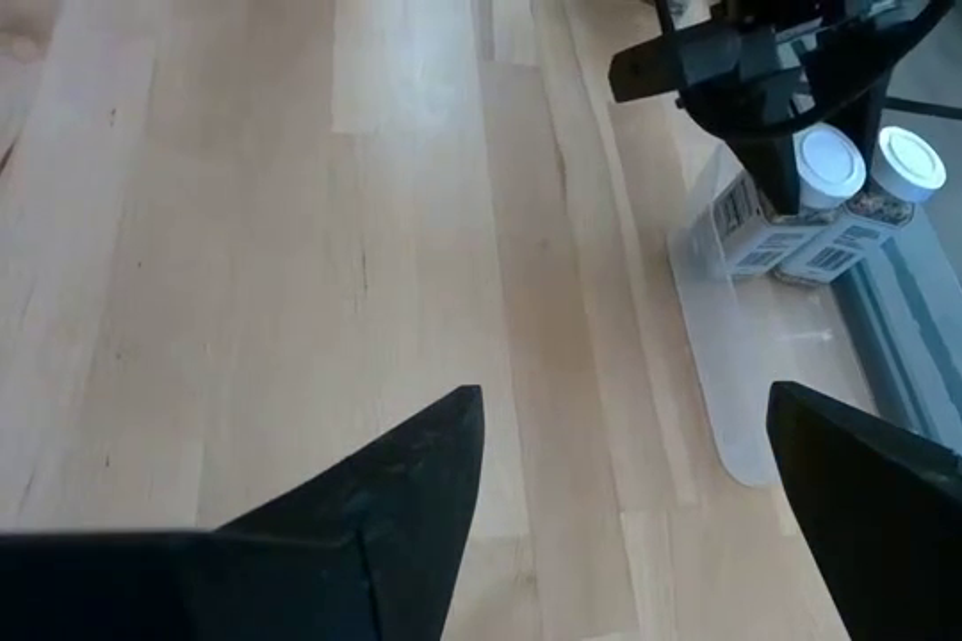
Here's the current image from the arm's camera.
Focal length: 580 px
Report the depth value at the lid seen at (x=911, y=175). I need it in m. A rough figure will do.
roughly 0.31 m

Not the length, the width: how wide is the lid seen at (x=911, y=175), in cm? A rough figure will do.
roughly 4 cm

